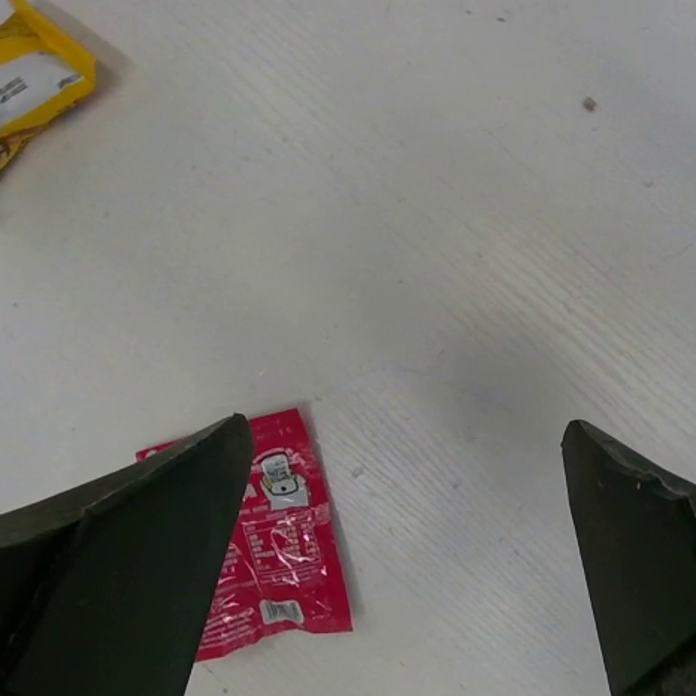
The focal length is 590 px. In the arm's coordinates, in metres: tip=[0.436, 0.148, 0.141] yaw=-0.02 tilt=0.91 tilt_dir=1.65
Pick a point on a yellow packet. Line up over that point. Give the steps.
Yellow packet: at (27, 70)
Where the gripper would land: (450, 407)
Gap right in the picture ≈ -0.193 m
Gap up in the picture ≈ 0.152 m
Picture right, in the arm's axes = (cos(yaw), sin(yaw)) = (cos(-0.02), sin(-0.02)) = (1.000, -0.020)
Picture up, in the arm's axes = (-sin(yaw), cos(yaw)) = (0.020, 1.000)
Move = gap right × picture right + gap up × picture up = -0.193 × (1.000, -0.020) + 0.152 × (0.020, 1.000) = (-0.190, 0.156) m
New position = tip + move = (0.436, 0.148) + (-0.190, 0.156) = (0.246, 0.304) m
Distance to move = √((-0.190)² + 0.156²) = 0.246 m
Lined up already (within 0.02 m)? 0.246 ≥ 0.02, so no
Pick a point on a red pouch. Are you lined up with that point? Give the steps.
Red pouch: at (283, 578)
Where the gripper would land: (450, 407)
Gap right in the picture ≈ -0.079 m
Gap up in the picture ≈ -0.083 m
Picture right, in the arm's axes = (cos(yaw), sin(yaw)) = (cos(-0.02), sin(-0.02)) = (1.000, -0.020)
Picture up, in the arm's axes = (-sin(yaw), cos(yaw)) = (0.020, 1.000)
Move = gap right × picture right + gap up × picture up = -0.079 × (1.000, -0.020) + (-0.083) × (0.020, 1.000) = (-0.081, -0.081) m
New position = tip + move = (0.436, 0.148) + (-0.081, -0.081) = (0.355, 0.067) m
Distance to move = √((-0.081)² + (-0.081)²) = 0.115 m
Lined up (within 0.02 m)? 0.115 ≥ 0.02, so no
